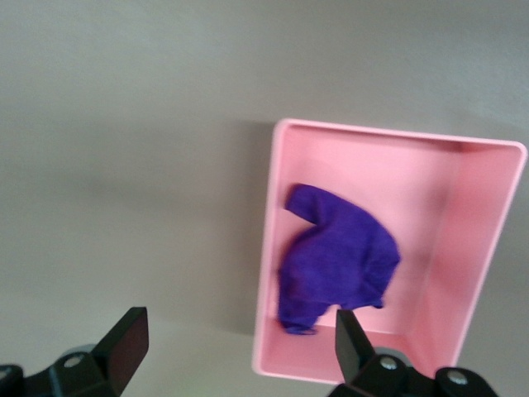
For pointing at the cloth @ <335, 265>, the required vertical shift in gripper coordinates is down.
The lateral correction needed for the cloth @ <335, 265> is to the right.
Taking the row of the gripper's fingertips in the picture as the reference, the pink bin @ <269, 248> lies above it.
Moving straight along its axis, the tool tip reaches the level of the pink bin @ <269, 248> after 19.6 centimeters.
